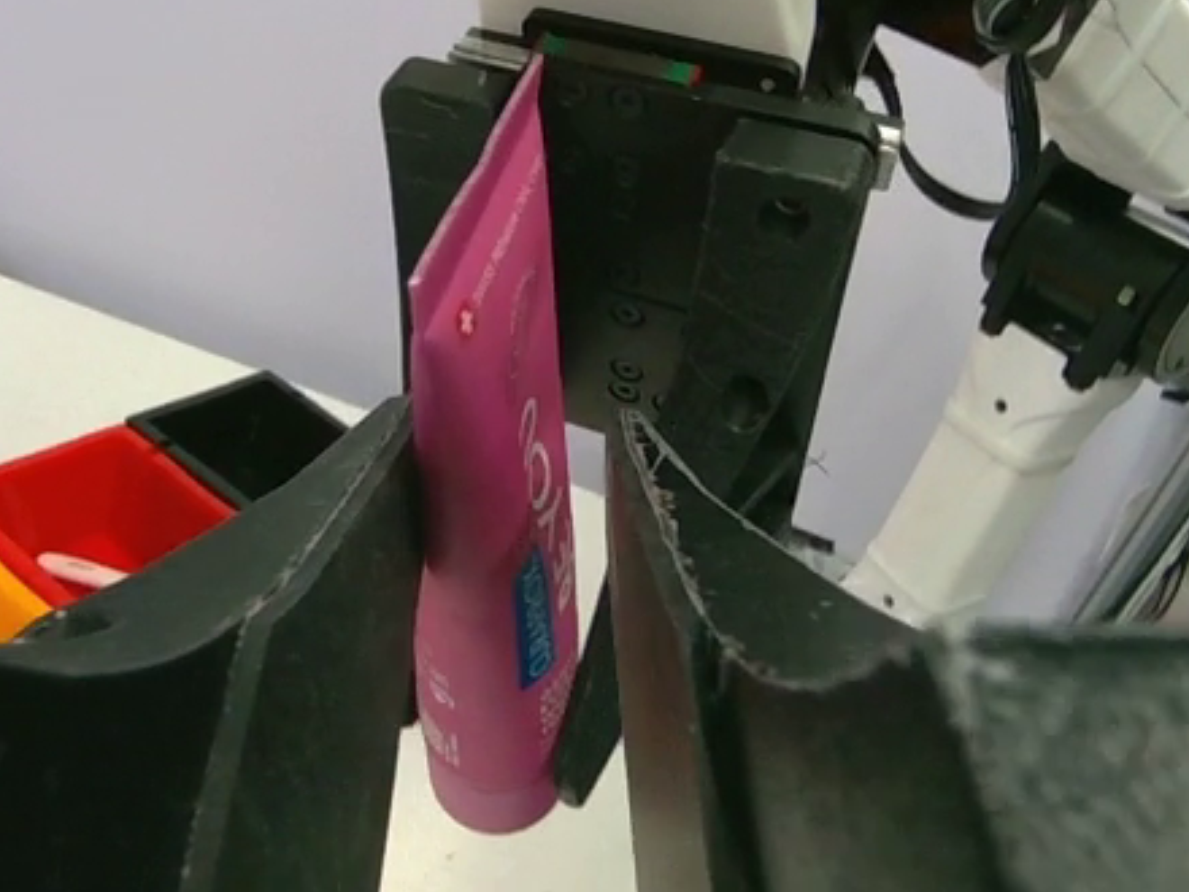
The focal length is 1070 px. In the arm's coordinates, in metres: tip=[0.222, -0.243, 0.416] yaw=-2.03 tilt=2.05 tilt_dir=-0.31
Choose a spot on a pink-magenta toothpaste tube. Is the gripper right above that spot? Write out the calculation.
Pink-magenta toothpaste tube: pixel (495, 617)
Going straight down, the gripper lands at: (512, 426)
Offset right in the image ~ 0.005 m
Offset up in the image ~ -0.010 m
Image right, in the arm's axes = (cos(yaw), sin(yaw)) = (cos(-2.03), sin(-2.03)) = (-0.443, -0.896)
Image up, in the arm's axes = (-sin(yaw), cos(yaw)) = (0.896, -0.443)
Move = offset right * image right + offset up * image up = 0.005 * (-0.443, -0.896) + (-0.010) * (0.896, -0.443) = (-0.011, 0.000) m
New position = tip + move = (0.222, -0.243) + (-0.011, 0.000) = (0.211, -0.243) m
Distance to move = sqrt((-0.011)**2 + 0.000**2) = 0.011 m
Lined up (within 0.02 m)? 0.011 < 0.02, so yes
